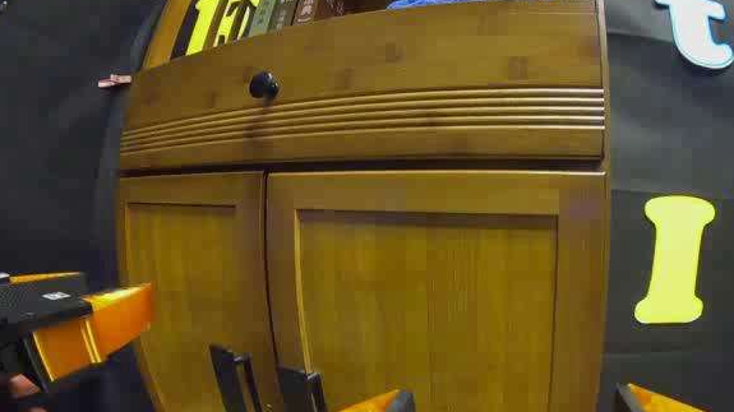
Query: Report the depth value at pixel 227,33. I need it in millimeters. Just the number.
Result: 765
Query: Which lies at a shorter distance from the camera: pixel 209,371 or pixel 324,310?
Result: pixel 324,310
Query: How far off is pixel 540,148 from whoever took this picture (millimeters)? Just the number.
Result: 267
Query: camera to pixel 567,347 distance pls
I need it in millimeters. Just the number.
Result: 259
Query: What's the distance to pixel 569,56 from the camera position (millimeters)? Just the number.
Result: 256
Query: Distance of pixel 714,288 relative to pixel 227,33 (millimeters)? Just the number.
Result: 1197
